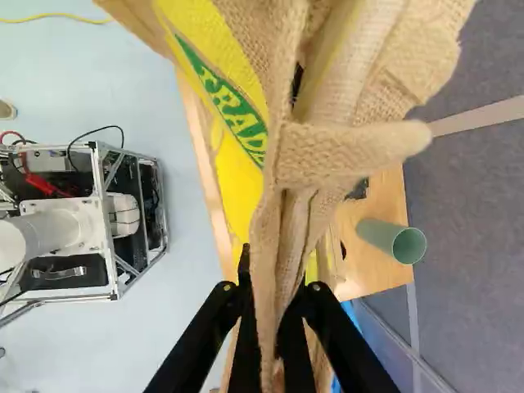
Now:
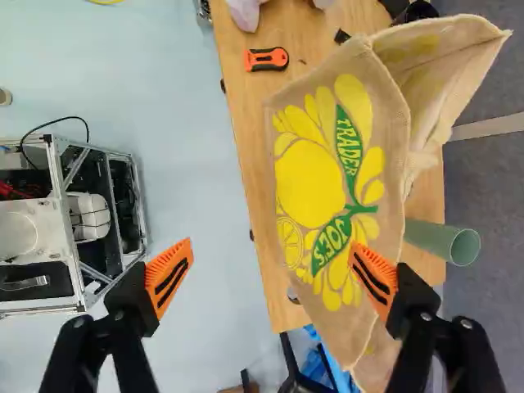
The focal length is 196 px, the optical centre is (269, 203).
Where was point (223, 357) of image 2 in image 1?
hidden
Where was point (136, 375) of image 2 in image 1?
on the gripper
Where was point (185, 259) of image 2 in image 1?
moved
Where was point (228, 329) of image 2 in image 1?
hidden
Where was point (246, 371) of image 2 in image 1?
hidden
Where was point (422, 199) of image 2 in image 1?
[379, 200]
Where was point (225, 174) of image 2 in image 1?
hidden
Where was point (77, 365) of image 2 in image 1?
on the gripper
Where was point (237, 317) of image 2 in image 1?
hidden
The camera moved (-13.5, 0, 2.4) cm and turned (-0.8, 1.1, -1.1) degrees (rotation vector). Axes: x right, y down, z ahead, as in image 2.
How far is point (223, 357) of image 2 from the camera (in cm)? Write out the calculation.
In image 1: hidden, so can't triangulate
Depth by eye ≈ 131.0 cm
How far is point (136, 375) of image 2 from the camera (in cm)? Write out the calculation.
In image 1: it moves with the camera, so can't triangulate
Depth by eye ≈ 7.9 cm
